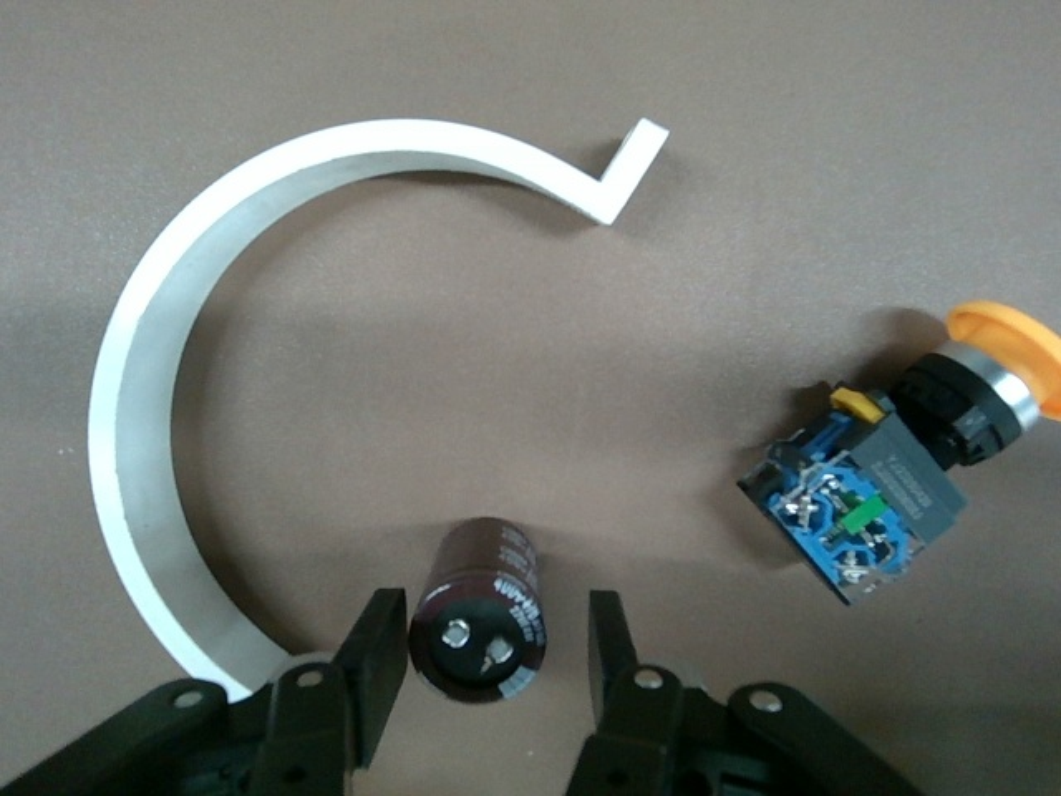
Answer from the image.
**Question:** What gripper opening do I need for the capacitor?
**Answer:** 27 mm

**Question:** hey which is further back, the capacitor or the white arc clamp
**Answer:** the white arc clamp

